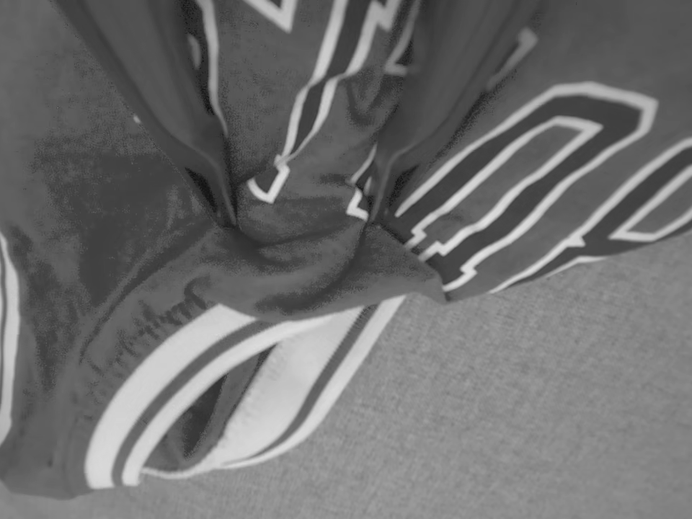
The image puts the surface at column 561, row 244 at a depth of 8.6 cm.
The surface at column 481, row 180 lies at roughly 8.4 cm from the camera.
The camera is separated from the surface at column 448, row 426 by 11.7 cm.
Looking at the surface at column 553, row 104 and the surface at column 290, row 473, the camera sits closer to the surface at column 553, row 104.
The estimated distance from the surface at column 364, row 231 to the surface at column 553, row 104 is 4.9 cm.
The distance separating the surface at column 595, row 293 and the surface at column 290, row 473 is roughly 11.2 cm.
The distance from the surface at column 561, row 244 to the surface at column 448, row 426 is 6.7 cm.
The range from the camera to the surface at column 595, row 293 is 10.4 cm.
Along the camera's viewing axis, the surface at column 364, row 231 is 9.2 cm out.
